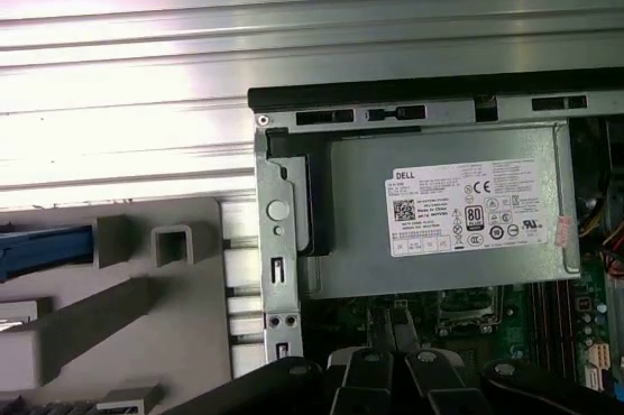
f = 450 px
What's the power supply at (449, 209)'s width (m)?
The real width of the power supply at (449, 209) is roughly 0.080 meters.
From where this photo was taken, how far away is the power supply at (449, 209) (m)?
As far as I can tell, the power supply at (449, 209) is 0.216 meters from the camera.
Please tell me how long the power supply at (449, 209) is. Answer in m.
Based on the photo, the length of the power supply at (449, 209) is estimated at 0.118 meters.
